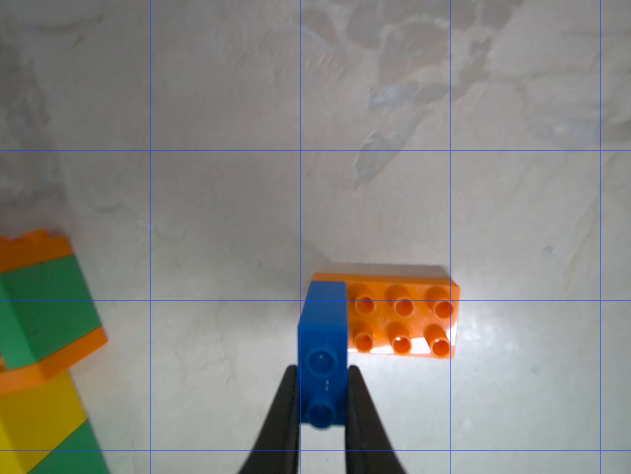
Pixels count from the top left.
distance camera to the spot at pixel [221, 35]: 10.9 cm
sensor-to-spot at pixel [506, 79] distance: 9.6 cm
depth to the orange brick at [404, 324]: 11.4 cm
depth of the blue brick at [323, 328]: 8.6 cm
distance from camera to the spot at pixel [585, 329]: 10.9 cm
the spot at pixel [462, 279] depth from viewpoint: 11.2 cm
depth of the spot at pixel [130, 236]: 13.2 cm
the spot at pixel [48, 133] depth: 12.8 cm
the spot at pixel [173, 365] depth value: 14.2 cm
